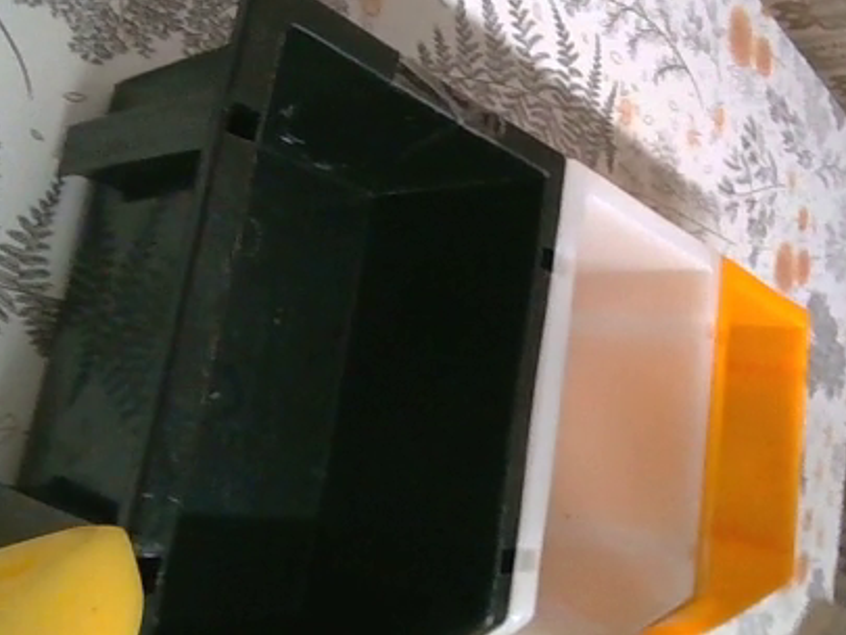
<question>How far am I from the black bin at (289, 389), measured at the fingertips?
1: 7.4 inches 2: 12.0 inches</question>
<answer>1</answer>
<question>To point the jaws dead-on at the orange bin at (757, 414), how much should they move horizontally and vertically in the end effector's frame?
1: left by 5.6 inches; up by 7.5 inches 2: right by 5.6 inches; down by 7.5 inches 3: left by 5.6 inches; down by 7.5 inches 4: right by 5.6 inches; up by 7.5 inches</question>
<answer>2</answer>
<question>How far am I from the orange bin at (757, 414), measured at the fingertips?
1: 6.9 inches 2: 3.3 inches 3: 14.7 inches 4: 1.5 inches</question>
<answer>3</answer>
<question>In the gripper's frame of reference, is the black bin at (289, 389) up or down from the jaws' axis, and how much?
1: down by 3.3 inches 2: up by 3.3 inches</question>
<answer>1</answer>
